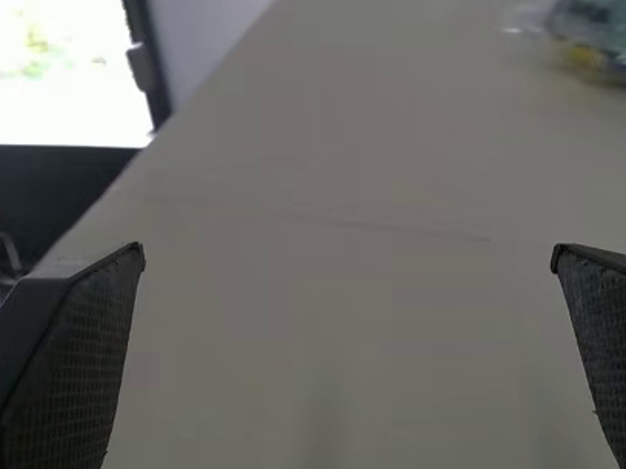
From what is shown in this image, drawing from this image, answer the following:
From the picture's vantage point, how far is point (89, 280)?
80mm

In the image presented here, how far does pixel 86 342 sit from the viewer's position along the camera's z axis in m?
0.08

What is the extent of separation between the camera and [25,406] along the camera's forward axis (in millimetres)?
61

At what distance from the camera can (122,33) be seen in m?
0.92

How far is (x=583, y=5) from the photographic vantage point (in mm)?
441

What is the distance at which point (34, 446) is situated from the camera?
6.3 centimetres

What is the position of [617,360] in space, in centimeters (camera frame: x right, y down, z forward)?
(4.3, 1.8, 8.7)

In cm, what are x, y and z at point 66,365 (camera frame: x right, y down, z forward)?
(-2.9, 1.5, 7.0)

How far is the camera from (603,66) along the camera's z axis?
0.43 meters

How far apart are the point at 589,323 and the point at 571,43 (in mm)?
408

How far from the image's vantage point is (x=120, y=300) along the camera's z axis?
91 mm

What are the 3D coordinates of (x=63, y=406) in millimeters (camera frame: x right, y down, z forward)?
(-29, 20, 70)

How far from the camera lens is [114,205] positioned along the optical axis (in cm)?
35.3
